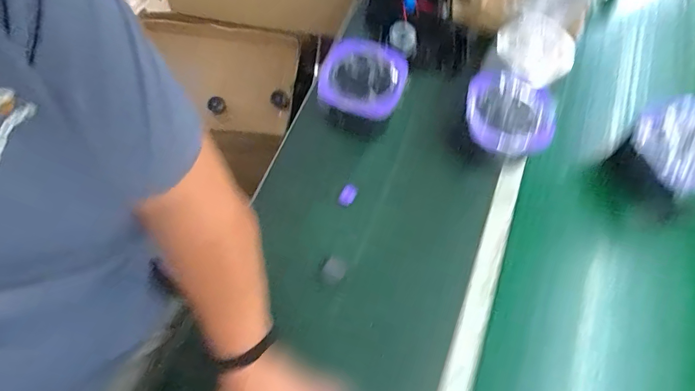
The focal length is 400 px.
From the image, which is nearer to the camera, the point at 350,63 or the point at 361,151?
the point at 350,63

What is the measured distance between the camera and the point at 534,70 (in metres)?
0.753

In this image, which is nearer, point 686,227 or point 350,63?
point 350,63

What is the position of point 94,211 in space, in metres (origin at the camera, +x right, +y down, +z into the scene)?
(-0.186, 0.011, 0.297)

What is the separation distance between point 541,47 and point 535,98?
0.118 meters

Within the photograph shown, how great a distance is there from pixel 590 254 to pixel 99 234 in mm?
990

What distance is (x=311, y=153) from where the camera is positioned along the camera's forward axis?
2.620 ft

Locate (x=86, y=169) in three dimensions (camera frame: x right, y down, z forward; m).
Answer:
(-0.175, -0.017, 0.271)

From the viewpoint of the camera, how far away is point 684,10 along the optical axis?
4.300ft

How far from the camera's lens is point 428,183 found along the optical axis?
776 millimetres

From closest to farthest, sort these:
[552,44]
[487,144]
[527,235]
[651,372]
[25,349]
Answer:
[25,349] < [487,144] < [552,44] < [651,372] < [527,235]

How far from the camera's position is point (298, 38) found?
117.9 cm

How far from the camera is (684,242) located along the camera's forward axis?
2.642 feet

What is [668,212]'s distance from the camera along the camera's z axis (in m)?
0.818

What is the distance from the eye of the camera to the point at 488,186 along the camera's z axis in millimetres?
738

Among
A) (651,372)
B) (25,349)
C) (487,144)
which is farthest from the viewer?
(651,372)

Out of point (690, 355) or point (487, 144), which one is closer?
point (487, 144)

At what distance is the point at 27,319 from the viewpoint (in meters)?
0.299

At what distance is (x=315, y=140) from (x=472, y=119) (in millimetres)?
300

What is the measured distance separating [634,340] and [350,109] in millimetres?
763

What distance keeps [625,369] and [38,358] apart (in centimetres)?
99.9

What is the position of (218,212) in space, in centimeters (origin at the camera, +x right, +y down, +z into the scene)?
(-10.6, 1.4, 33.3)

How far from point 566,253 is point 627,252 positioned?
12.8cm
